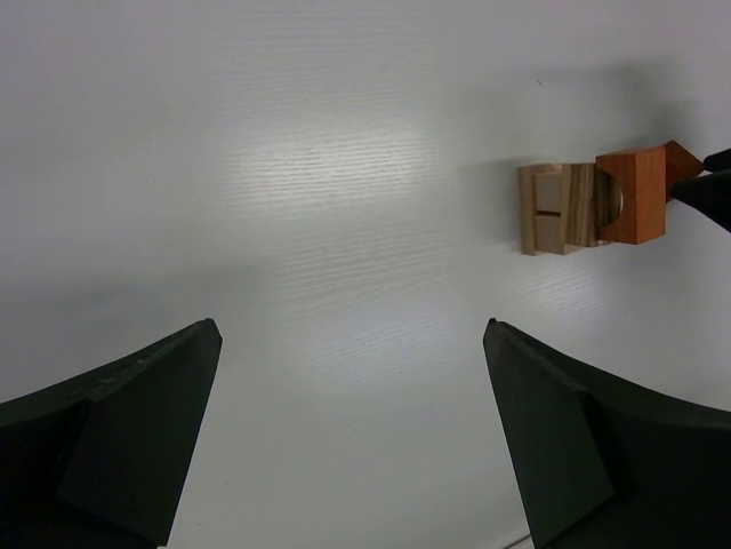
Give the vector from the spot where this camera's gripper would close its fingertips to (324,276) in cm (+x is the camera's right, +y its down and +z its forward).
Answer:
(-2.5, -1.8, 16.7)

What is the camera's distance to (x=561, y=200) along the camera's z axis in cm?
33.9

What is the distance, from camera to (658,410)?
7.2 cm

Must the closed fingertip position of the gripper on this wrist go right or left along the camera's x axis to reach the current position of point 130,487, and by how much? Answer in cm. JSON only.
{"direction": "left", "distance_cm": 4.5}

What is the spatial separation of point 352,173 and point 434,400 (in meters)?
0.200

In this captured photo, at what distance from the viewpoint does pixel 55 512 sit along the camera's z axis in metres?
0.074

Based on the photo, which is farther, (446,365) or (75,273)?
(446,365)

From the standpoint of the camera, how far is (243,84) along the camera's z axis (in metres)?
0.272

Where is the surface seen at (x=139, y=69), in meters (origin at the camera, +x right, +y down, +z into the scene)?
(-0.129, -0.115, 0.249)

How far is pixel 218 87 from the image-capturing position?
0.876 ft

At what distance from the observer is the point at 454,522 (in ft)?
1.353

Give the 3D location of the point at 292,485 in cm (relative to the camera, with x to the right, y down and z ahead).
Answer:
(-5.8, 15.9, 33.6)

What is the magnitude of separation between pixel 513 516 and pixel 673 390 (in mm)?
250

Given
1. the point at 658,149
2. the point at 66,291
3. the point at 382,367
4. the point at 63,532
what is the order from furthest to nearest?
1. the point at 382,367
2. the point at 658,149
3. the point at 66,291
4. the point at 63,532

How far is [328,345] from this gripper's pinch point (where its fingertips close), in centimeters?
18.3

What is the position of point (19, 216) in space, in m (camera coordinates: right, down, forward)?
(-0.189, -0.031, 0.239)

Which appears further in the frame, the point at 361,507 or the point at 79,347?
the point at 361,507

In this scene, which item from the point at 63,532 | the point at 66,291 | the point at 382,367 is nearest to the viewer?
the point at 63,532

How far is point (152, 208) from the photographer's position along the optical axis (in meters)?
0.264

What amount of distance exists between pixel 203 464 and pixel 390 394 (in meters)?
0.145

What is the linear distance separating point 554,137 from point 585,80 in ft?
0.190

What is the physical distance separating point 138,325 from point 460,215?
0.793ft

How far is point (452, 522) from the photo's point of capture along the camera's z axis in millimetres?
412

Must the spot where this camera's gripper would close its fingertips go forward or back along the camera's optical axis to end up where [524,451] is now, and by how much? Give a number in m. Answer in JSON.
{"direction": "back", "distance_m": 0.035}

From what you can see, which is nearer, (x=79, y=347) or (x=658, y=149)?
(x=79, y=347)

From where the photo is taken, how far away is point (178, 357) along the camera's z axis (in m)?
0.120

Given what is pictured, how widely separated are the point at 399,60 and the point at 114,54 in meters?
0.176
